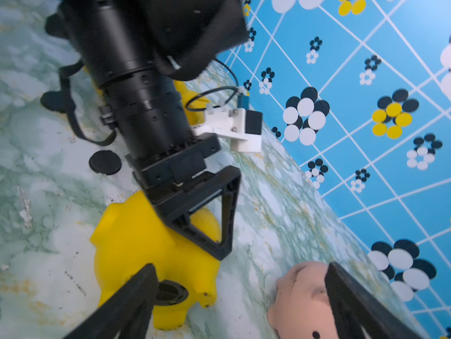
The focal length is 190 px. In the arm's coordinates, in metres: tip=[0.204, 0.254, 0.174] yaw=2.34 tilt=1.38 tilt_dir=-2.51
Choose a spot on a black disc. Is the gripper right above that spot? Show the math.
Black disc: pixel (104, 161)
Spot straight below the gripper: (138, 335)
Error right in the picture ≈ -0.112 m
Error up in the picture ≈ 0.157 m
Picture right, in the arm's axes = (cos(yaw), sin(yaw)) = (cos(2.34), sin(2.34)) = (-0.696, 0.718)
Picture up, in the arm's axes = (-sin(yaw), cos(yaw)) = (-0.718, -0.696)
Move = error right * picture right + error up * picture up = -0.112 * (-0.696, 0.718) + 0.157 * (-0.718, -0.696) = (-0.035, -0.190) m
Target = tip + move = (0.204, 0.254) + (-0.035, -0.190) = (0.169, 0.064) m
Length of the move = sqrt((-0.035)^2 + (-0.190)^2) = 0.193 m
Lined up (within 0.02 m)? 0.193 >= 0.02, so no
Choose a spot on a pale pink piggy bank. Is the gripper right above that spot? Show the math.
Pale pink piggy bank: pixel (300, 315)
Spot straight below the gripper: (138, 335)
Error right in the picture ≈ 0.151 m
Error up in the picture ≈ 0.024 m
Picture right, in the arm's axes = (cos(yaw), sin(yaw)) = (cos(2.34), sin(2.34)) = (-0.696, 0.718)
Picture up, in the arm's axes = (-sin(yaw), cos(yaw)) = (-0.718, -0.696)
Move = error right * picture right + error up * picture up = 0.151 * (-0.696, 0.718) + 0.024 * (-0.718, -0.696) = (-0.122, 0.092) m
Target = tip + move = (0.204, 0.254) + (-0.122, 0.092) = (0.082, 0.346) m
Length of the move = sqrt((-0.122)^2 + 0.092^2) = 0.153 m
Lined up (within 0.02 m)? 0.153 >= 0.02, so no
